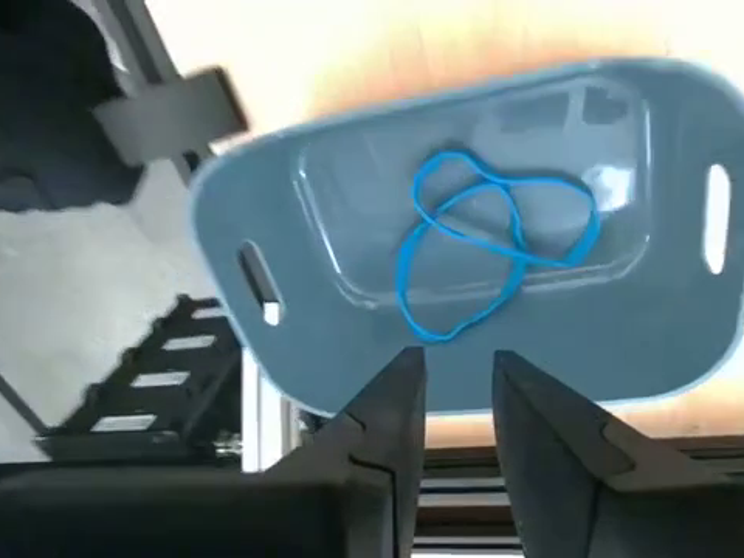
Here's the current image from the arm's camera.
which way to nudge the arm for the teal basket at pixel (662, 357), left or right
right
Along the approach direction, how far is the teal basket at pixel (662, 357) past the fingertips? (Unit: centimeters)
5.0 centimeters
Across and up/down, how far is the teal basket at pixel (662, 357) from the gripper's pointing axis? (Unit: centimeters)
7.0 centimeters to the right, 2.5 centimeters down
